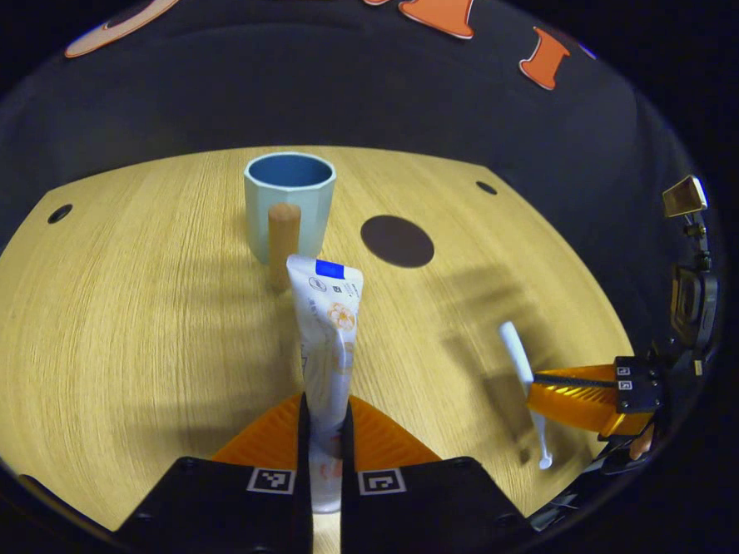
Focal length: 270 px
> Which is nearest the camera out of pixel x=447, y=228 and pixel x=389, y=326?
Pixel x=389, y=326.
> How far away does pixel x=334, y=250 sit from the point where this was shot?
12.1 inches.
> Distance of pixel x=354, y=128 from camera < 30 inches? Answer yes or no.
Yes.
